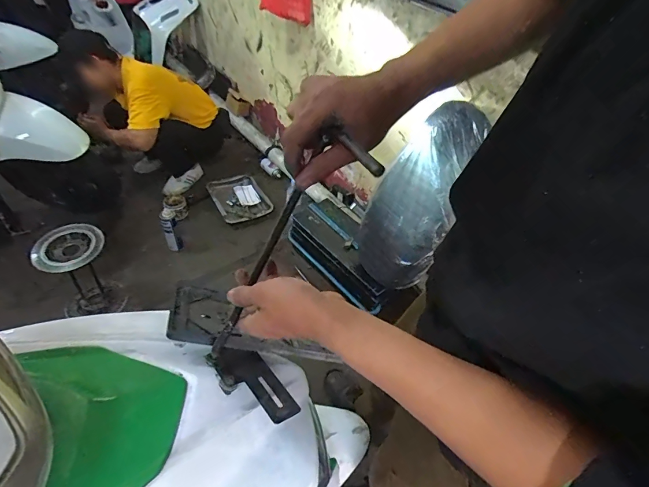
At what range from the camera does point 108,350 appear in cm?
41.6

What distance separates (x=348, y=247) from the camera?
5.094 ft

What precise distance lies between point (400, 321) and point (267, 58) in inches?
71.90

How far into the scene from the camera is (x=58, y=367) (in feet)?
1.209

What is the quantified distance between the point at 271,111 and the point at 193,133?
1.797ft

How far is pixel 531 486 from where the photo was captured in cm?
23.1

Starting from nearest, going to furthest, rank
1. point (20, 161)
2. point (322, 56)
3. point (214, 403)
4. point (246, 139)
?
point (214, 403), point (20, 161), point (322, 56), point (246, 139)

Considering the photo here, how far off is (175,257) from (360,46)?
117.0 centimetres

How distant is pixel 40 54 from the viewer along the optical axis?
5.970 ft

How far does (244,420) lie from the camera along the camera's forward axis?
0.436m

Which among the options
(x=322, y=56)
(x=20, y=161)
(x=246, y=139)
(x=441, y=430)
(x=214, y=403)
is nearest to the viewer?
(x=441, y=430)

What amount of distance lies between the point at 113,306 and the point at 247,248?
1.932 ft

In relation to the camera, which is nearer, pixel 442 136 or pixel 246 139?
pixel 442 136

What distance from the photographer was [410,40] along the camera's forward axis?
1.282 meters

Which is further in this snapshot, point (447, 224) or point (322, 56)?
point (322, 56)

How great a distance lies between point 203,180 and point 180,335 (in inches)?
69.70

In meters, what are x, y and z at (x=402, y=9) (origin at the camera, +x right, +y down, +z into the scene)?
(0.268, -0.802, 1.265)

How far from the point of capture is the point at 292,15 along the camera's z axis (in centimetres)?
167.8

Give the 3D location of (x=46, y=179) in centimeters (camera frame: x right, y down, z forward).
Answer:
(-115.2, -26.8, 154.5)

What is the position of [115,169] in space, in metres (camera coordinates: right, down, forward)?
(-1.025, -0.366, 1.828)

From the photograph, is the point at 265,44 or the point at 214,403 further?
the point at 265,44

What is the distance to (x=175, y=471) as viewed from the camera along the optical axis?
1.138ft

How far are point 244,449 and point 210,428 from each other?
49 millimetres
